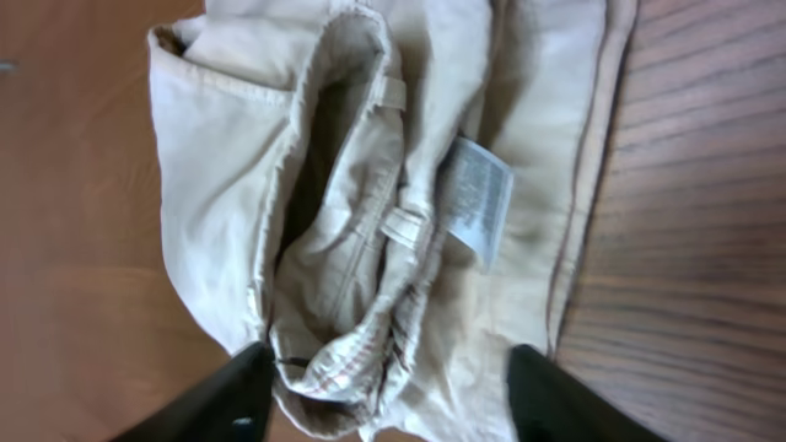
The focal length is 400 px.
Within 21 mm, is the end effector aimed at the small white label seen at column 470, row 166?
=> No
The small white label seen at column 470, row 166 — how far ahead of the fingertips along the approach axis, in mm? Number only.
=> 88
